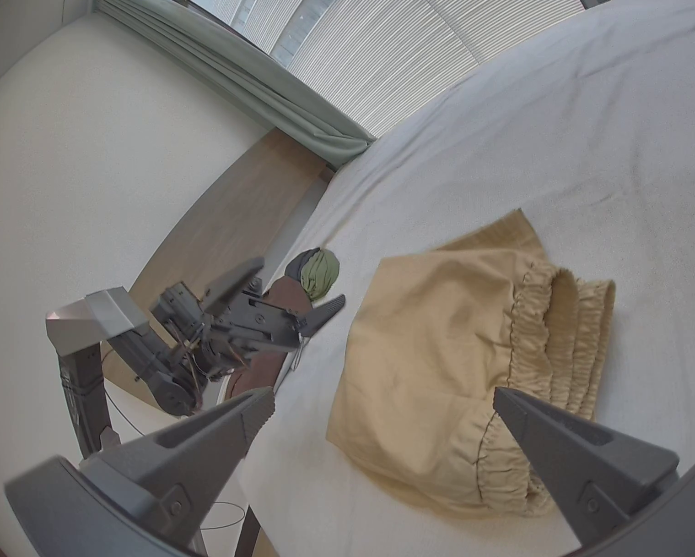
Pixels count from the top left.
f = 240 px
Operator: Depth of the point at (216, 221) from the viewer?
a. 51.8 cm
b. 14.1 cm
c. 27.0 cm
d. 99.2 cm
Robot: d
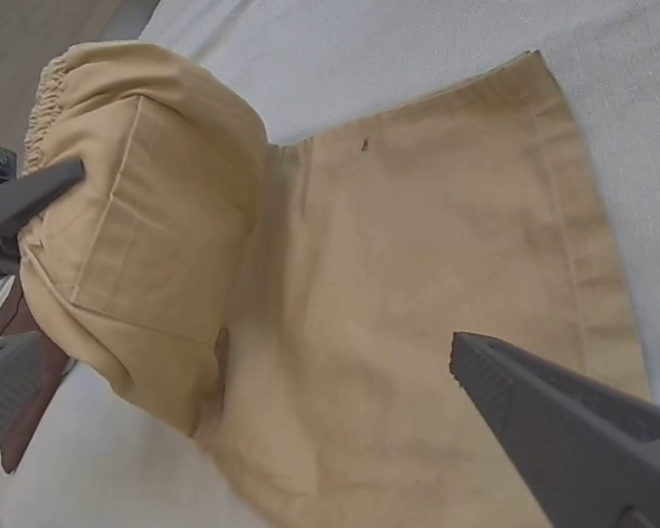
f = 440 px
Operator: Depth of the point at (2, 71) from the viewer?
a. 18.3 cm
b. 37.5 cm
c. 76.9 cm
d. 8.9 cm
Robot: c
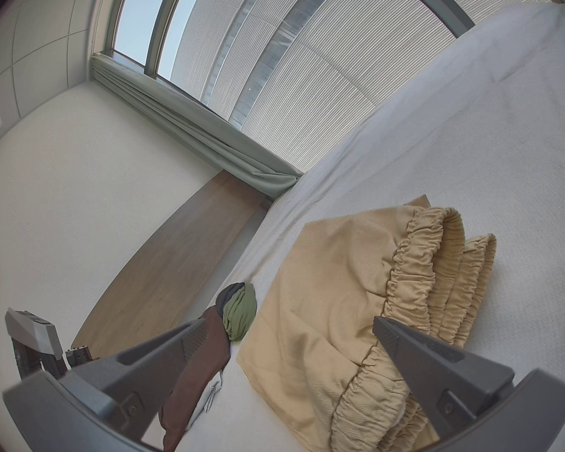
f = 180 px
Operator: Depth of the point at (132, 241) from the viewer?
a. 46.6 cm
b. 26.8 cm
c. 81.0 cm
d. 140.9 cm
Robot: c
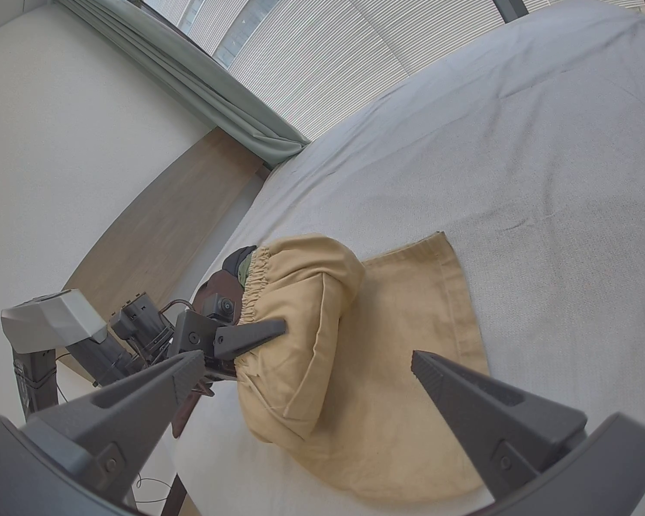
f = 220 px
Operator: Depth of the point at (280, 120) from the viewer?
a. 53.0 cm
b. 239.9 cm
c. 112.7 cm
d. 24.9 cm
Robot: c
